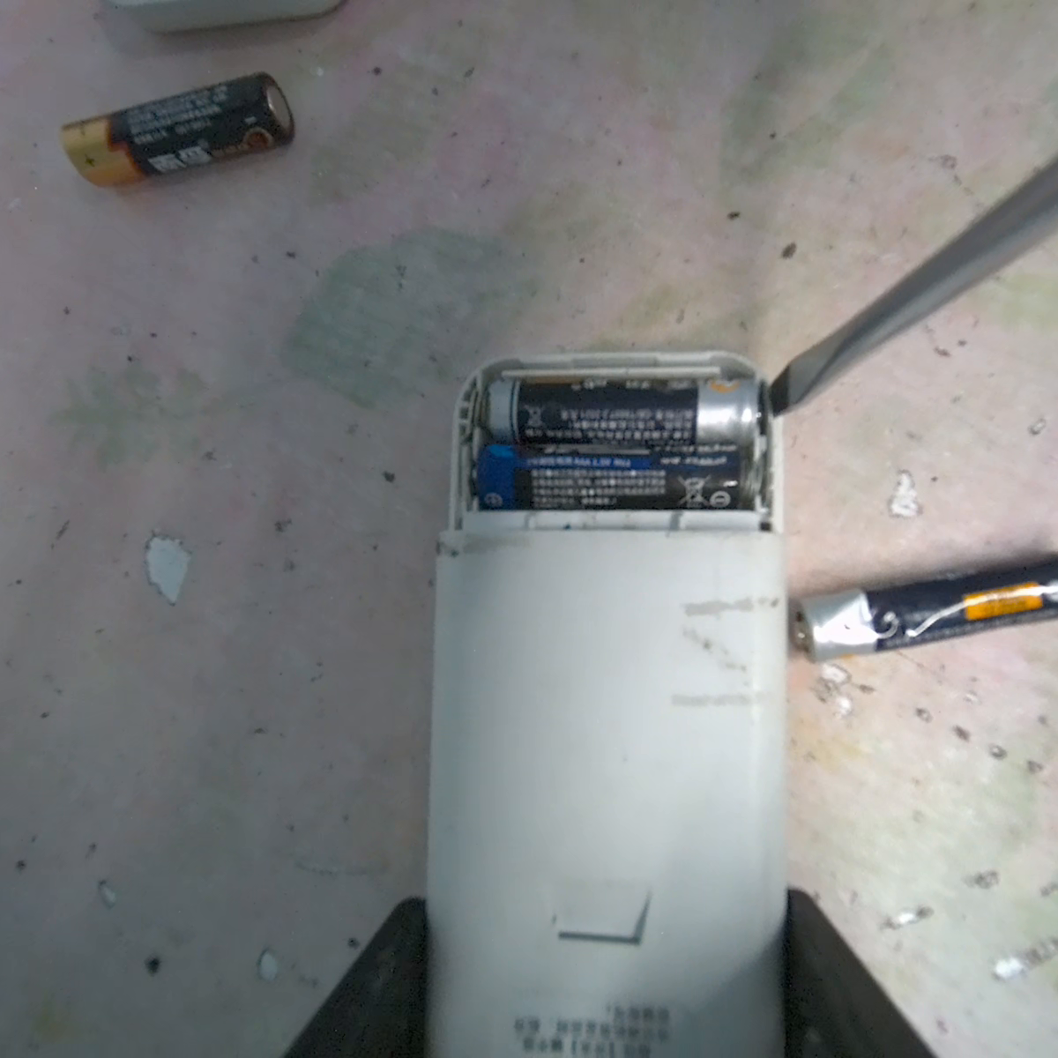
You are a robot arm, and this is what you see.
Q: If someone slid the gold-ended battery at (176, 129) over to the inner battery at (599, 486), would it travel up or down in the frame?
A: Down.
Q: The white remote control is the goal: which vertical direction on screen gets the gold-ended battery at (176, 129) there?
A: Down.
Q: Which side is the loose battery at (952, 605) on compared to the gold-ended battery at (176, 129) in the image, right or left?
A: Right.
Q: Horizontally in the photo, is the path from the gold-ended battery at (176, 129) to the inner battery at (599, 486) to the right or to the left?
A: Right.
Q: Direction in the image for moving the loose battery at (952, 605) to the outer battery at (617, 413)? Answer up or down.
A: Up.
Q: With the gold-ended battery at (176, 129) as reference, answer right or left: where is the white remote control in the image?
A: Right.
